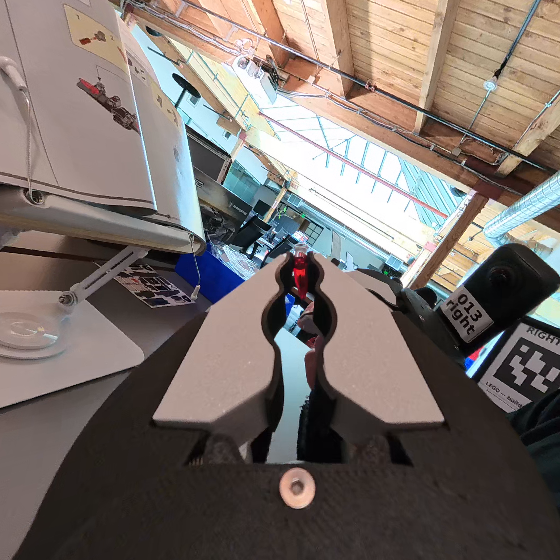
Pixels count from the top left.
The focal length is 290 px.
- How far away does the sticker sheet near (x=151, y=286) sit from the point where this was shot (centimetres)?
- 63.6cm
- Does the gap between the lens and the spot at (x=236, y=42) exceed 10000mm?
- no
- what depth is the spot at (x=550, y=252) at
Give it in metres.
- 3.923m
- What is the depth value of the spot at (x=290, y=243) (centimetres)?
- 380.4cm
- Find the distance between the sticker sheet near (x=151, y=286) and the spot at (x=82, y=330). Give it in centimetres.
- 25.3cm
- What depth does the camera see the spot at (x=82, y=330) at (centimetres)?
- 38.9cm
